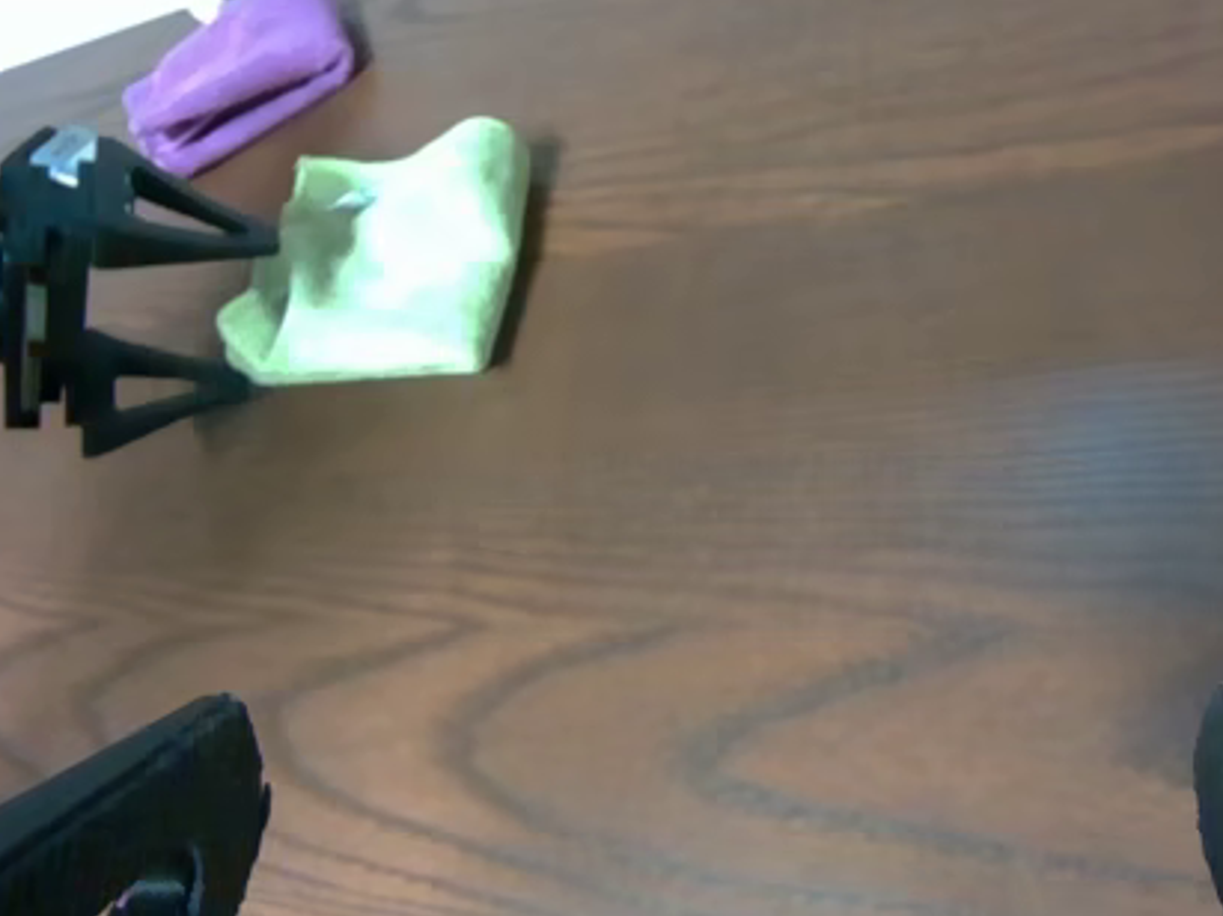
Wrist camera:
Query: What size is the purple cloth near (x=263, y=60) along its longest edge? Reply in plain English.
Result: Physically, the purple cloth near (x=263, y=60) is about 148 millimeters in length.
